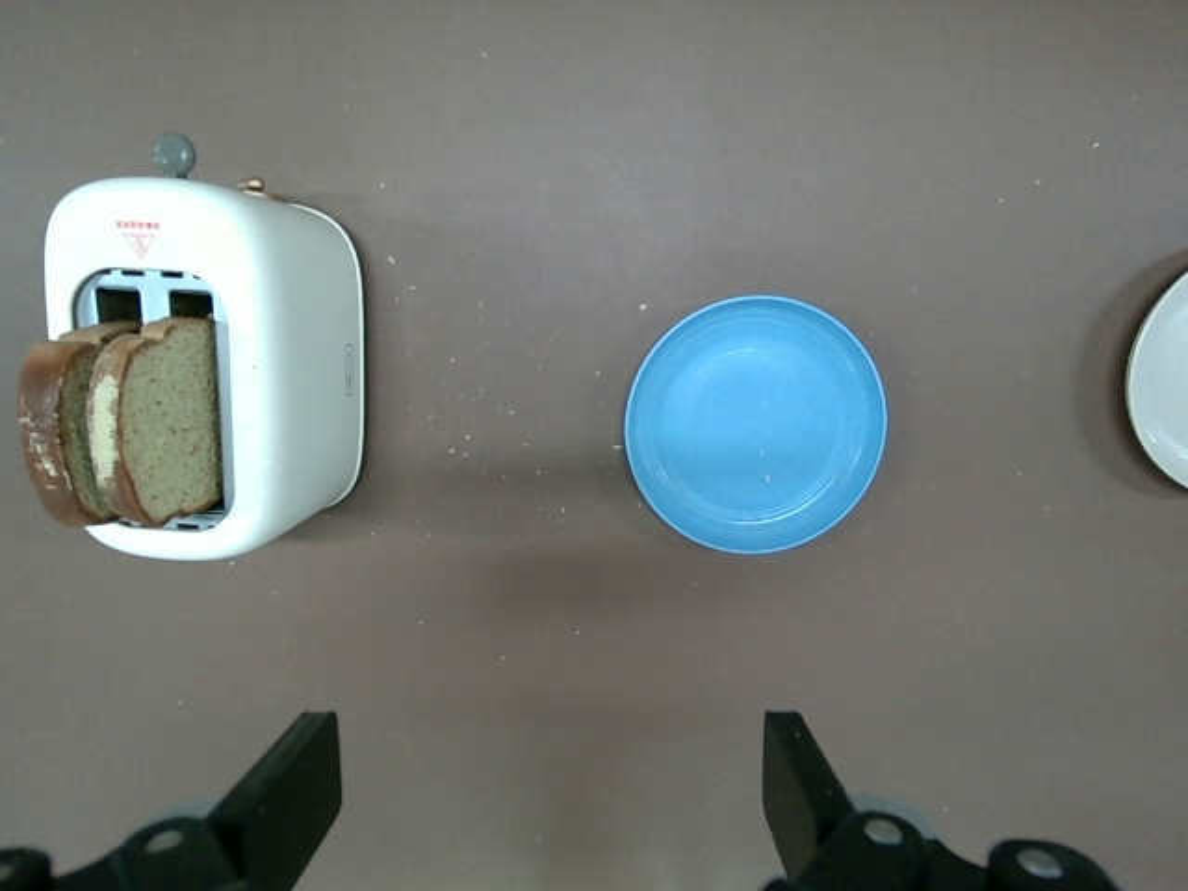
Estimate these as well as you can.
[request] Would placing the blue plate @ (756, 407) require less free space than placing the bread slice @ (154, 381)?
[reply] no
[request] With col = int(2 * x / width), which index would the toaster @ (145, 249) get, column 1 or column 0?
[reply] column 0
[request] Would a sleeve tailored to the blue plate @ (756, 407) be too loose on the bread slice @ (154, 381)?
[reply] yes
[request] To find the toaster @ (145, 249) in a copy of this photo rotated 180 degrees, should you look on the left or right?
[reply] right
